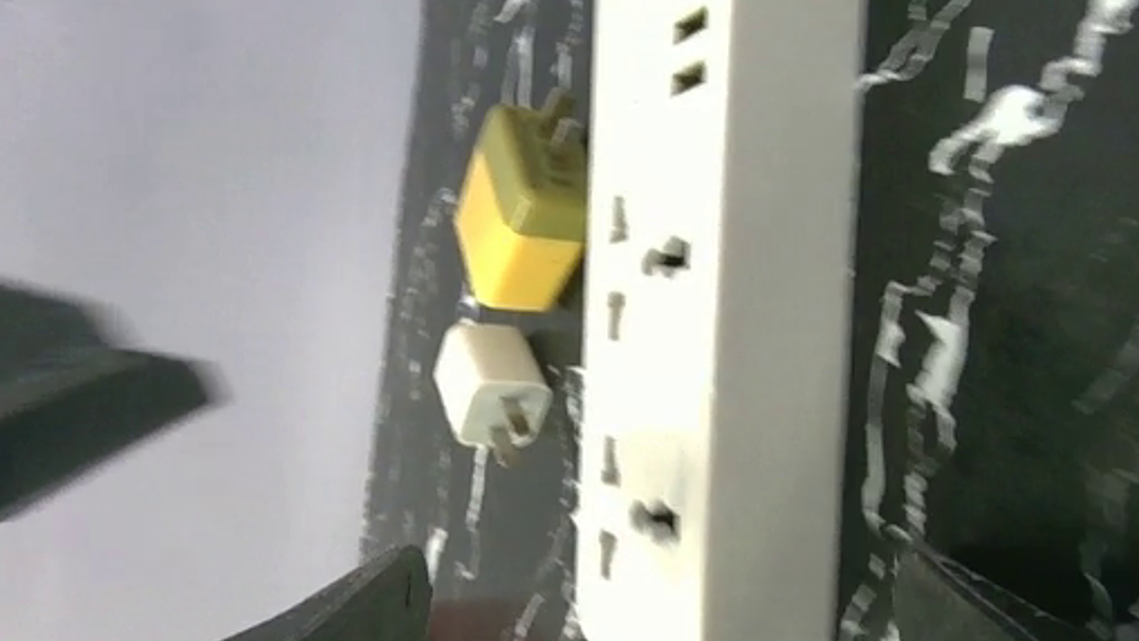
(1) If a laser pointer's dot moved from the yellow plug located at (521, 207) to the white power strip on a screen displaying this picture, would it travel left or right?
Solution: Right.
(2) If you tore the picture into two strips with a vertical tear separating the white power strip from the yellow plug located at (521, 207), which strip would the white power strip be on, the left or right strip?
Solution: Right.
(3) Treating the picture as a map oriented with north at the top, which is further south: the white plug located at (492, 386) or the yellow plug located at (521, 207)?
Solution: The white plug.
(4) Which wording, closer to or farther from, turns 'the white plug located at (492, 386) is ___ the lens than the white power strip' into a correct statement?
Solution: Farther from.
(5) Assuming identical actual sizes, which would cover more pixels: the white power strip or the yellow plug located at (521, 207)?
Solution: The white power strip.
